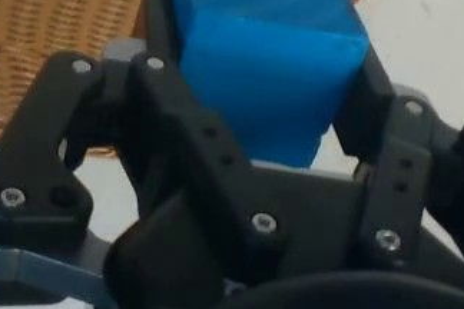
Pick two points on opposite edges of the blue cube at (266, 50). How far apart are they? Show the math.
Real size ~ 4.3 cm
Edge pixels: (178, 34), (359, 67)
Size in the image = sqrt((359 - 178)**2 + (67 - 34)**2) = 184 px
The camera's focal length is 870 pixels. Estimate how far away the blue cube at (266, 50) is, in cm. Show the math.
Depth = focal length * real size / size in the image = 870 * 4.3 / 184 = 20.3 cm
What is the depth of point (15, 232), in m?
0.149
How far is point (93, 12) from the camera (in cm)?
49.6
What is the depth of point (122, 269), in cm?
14.0
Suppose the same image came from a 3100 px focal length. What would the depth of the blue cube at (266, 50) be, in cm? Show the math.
Depth = focal length * real size / size in the image = 3100 * 4.3 / 184 = 72.4 cm
